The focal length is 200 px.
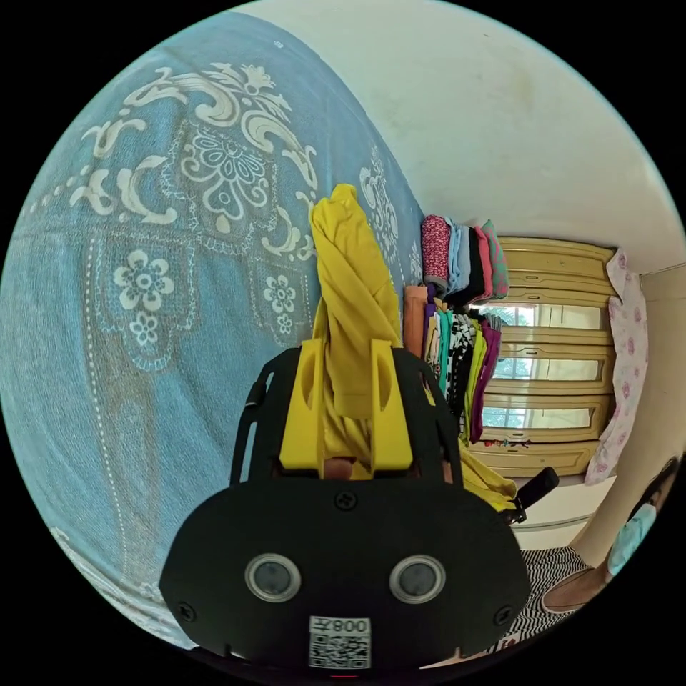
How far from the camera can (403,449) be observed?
2.60 inches

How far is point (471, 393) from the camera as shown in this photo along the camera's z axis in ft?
1.914

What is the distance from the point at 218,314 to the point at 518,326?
2.003 metres

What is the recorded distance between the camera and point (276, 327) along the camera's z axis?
0.701ft

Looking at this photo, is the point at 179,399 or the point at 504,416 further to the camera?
the point at 504,416

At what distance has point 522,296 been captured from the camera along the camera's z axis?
1.259 metres

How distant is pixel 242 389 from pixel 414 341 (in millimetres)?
584

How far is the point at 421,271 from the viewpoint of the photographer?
105.3cm

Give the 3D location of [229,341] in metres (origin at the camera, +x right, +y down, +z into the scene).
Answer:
(-0.104, -0.007, 0.164)

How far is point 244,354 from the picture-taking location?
179mm

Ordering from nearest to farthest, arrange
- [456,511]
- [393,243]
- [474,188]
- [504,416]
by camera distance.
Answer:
[456,511]
[393,243]
[474,188]
[504,416]

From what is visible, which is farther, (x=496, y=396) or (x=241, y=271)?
(x=496, y=396)

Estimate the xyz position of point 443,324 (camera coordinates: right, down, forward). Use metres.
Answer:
(0.332, -0.082, 0.630)

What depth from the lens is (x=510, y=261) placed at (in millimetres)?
1269

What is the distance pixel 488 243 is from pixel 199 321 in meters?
1.496

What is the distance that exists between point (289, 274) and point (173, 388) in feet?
0.572

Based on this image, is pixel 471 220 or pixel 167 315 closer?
pixel 167 315

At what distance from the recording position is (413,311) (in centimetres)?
64.3

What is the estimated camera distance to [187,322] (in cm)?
12.9

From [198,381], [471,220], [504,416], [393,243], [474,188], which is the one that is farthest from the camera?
[504,416]

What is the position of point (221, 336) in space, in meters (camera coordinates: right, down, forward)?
(-0.108, -0.011, 0.157)

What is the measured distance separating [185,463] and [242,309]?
14.9 cm

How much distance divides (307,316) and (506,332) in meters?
1.850
